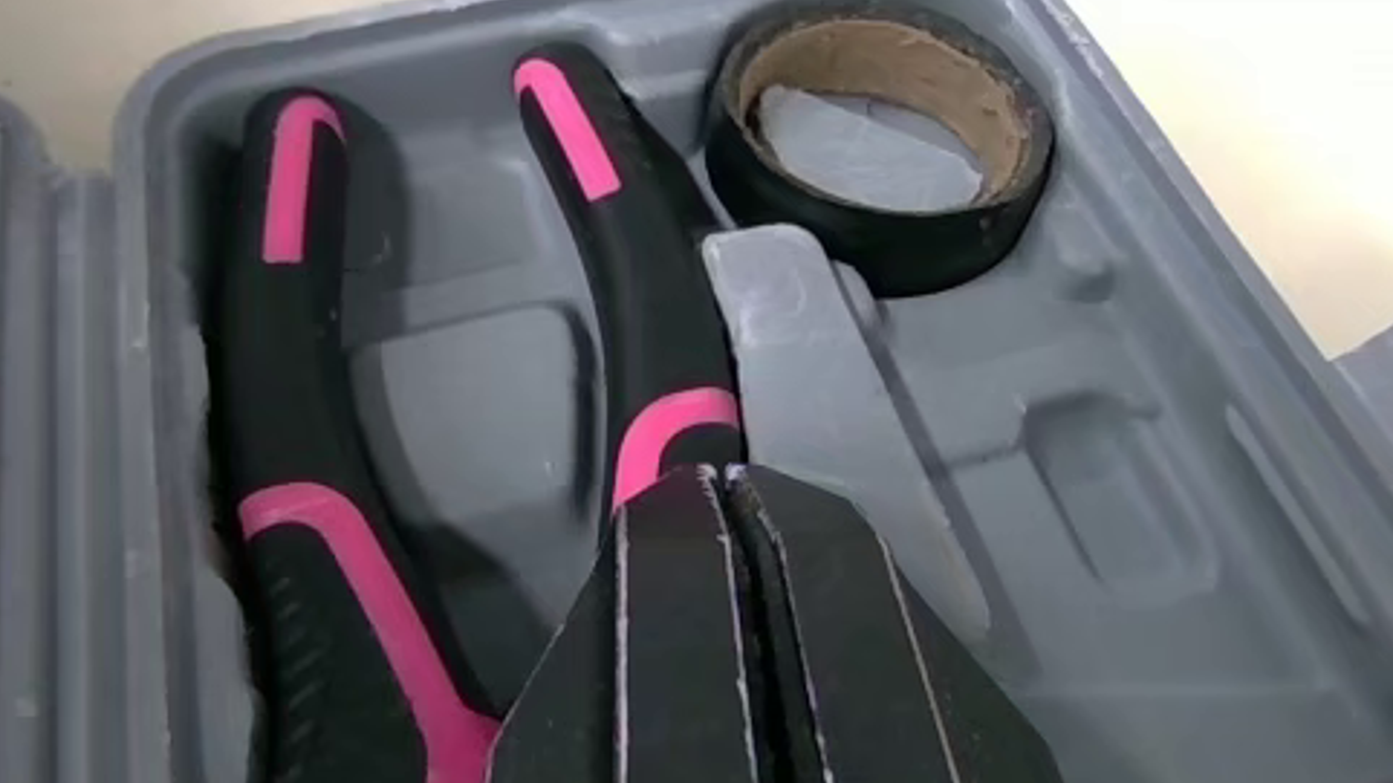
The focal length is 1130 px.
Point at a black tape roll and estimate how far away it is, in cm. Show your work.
Pixel: (888, 143)
Edge pixels: (727, 59), (1029, 216)
Size in pixels = √((1029 − 727)² + (216 − 59)²) = 340 px
True size ≈ 4.0 cm
Depth = focal length × true size ÷ size in pixels = 1130 × 4.0 ÷ 340 = 13.3 cm
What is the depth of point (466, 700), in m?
0.092
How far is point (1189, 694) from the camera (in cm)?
10.3
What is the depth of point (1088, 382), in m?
0.121
